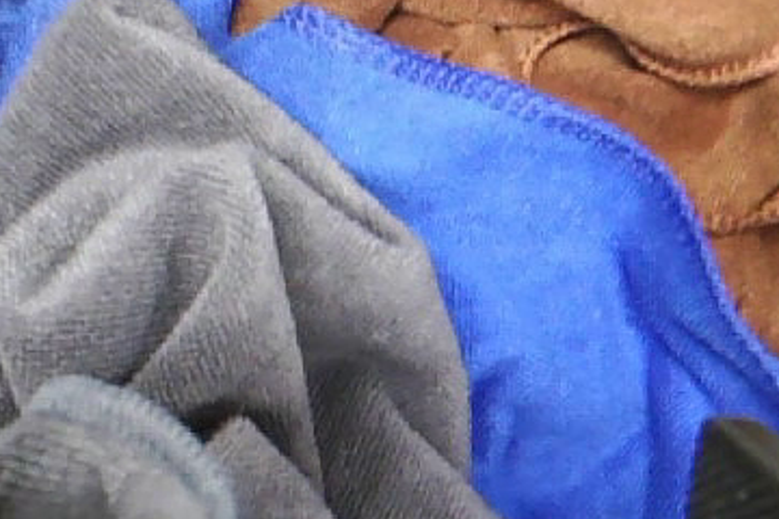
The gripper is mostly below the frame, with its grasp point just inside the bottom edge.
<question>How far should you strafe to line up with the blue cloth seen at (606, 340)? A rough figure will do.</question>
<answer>Roughly 6 centimeters right for the blue cloth seen at (606, 340).</answer>
